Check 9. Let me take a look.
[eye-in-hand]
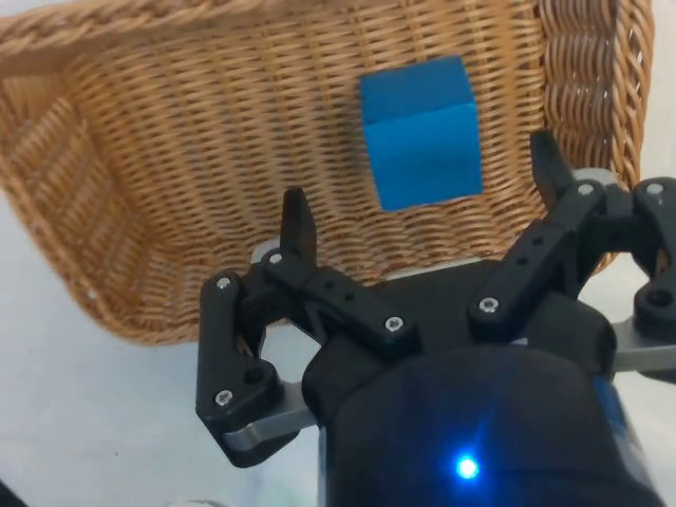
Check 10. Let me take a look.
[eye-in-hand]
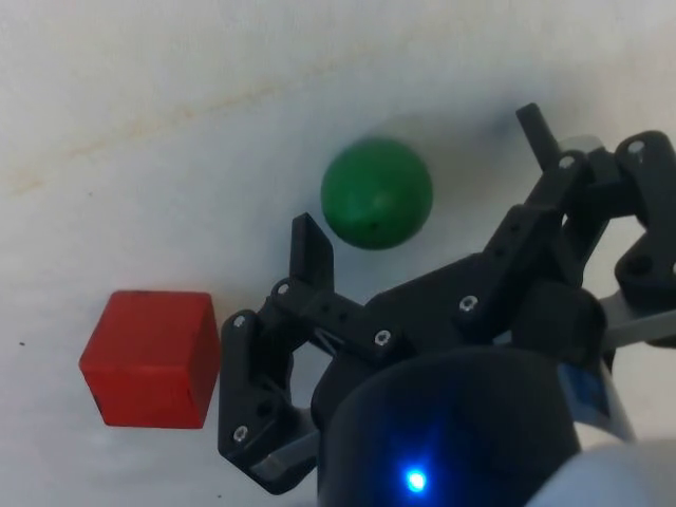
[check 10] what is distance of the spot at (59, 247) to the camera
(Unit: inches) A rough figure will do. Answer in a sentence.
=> The camera sees the spot at (59, 247) at a depth of 12 in.
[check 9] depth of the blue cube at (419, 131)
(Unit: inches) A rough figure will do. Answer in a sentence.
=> The range from the camera to the blue cube at (419, 131) is 11 in.
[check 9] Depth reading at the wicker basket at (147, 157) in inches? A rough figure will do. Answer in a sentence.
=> The camera's distance to the wicker basket at (147, 157) comes out to 14 in.
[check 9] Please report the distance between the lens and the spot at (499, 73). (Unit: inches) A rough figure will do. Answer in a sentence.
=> The spot at (499, 73) lies at roughly 13 in from the camera.
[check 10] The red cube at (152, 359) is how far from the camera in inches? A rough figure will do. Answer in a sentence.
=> The depth at the red cube at (152, 359) is 12 in.
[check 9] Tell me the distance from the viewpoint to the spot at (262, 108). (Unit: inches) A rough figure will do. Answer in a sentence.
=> Looking through the camera, the spot at (262, 108) is about 13 in away.
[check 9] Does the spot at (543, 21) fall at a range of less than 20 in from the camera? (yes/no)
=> Yes.
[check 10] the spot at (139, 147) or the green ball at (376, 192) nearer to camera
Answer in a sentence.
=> In the comparison between the spot at (139, 147) and the green ball at (376, 192), the closer to the camera is the green ball at (376, 192).
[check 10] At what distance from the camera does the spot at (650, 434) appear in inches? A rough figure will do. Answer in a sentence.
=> The spot at (650, 434) appears at a camera distance of 15 in.
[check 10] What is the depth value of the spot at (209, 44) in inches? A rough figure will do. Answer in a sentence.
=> The spot at (209, 44) sits 9 in from the camera.
